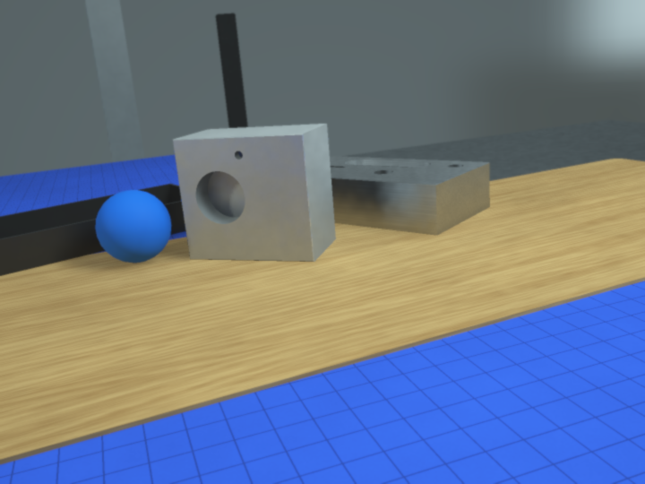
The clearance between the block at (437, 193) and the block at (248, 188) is 3cm.
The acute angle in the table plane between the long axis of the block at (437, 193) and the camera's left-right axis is 38°.
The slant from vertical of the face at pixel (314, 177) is 0°.
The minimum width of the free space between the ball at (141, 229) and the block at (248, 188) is 1cm.
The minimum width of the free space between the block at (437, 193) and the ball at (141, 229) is 9cm.
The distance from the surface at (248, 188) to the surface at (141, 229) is 6cm.
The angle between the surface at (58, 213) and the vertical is 0°.
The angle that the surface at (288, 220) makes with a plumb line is 0°.
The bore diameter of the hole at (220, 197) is 3cm.
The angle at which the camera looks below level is 16°.
